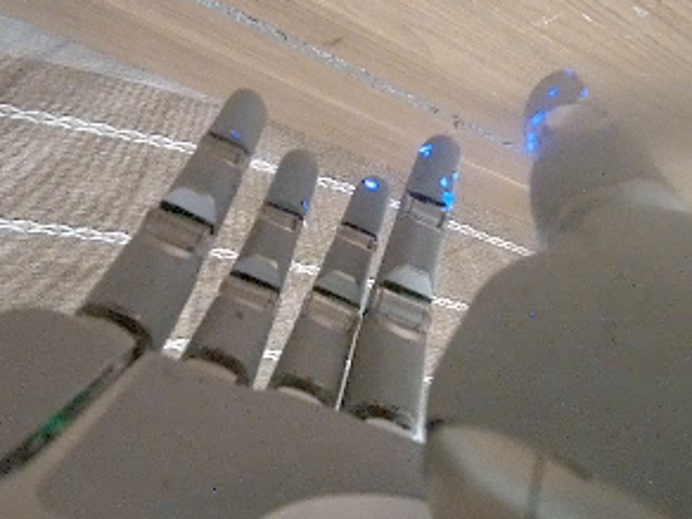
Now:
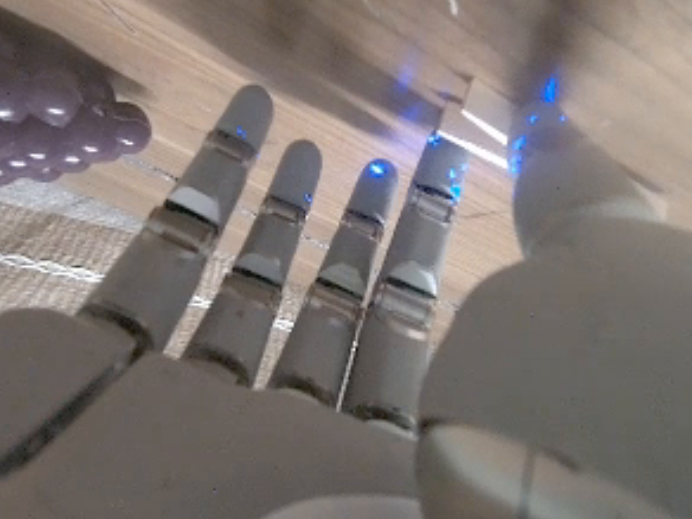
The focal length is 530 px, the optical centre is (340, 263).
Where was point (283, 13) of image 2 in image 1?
out of view
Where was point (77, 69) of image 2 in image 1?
out of view
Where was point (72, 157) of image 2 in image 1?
out of view
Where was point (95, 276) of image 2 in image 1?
[87, 124]
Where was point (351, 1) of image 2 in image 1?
out of view
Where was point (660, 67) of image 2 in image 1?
out of view
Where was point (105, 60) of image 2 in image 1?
out of view
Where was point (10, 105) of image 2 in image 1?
out of view
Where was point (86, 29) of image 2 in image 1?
out of view
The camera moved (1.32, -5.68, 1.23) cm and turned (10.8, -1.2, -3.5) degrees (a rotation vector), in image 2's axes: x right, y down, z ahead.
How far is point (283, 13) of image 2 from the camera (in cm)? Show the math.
In image 1: out of view, so can't triangulate
Estimated depth ~ 14.2 cm
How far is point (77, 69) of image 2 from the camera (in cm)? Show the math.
In image 1: out of view, so can't triangulate
Estimated depth ~ 21.9 cm
